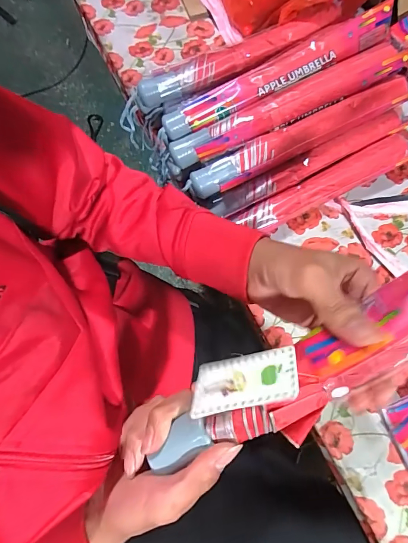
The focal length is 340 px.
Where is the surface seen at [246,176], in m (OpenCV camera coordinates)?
(0.062, -0.130, 0.438)

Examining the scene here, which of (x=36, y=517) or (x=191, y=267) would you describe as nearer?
(x=36, y=517)

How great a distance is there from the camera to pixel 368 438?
39.6 centimetres

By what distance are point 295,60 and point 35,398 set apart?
0.472 m

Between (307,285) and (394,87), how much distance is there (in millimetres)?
391

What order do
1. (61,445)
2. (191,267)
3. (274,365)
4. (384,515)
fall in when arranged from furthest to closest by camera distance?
(384,515), (191,267), (61,445), (274,365)

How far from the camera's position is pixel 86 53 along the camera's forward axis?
5.138ft

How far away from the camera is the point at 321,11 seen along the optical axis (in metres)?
0.474

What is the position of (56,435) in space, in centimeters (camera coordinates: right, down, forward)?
(-9.4, 10.9, 25.8)

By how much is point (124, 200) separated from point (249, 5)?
16.82 inches

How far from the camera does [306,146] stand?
43.6 centimetres

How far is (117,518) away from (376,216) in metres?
0.446

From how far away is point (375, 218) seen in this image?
0.456 m

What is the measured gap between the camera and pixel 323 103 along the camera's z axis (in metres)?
0.429

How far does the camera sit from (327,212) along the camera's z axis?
473mm

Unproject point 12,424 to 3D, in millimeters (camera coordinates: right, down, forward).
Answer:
(-117, 95, 247)

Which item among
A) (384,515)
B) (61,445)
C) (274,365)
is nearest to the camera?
(274,365)

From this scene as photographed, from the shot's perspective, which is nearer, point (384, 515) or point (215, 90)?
point (384, 515)

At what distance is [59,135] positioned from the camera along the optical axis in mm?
279

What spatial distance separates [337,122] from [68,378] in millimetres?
422

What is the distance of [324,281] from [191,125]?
0.326 m

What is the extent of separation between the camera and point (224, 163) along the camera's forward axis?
433mm

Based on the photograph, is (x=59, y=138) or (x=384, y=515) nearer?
(x=59, y=138)
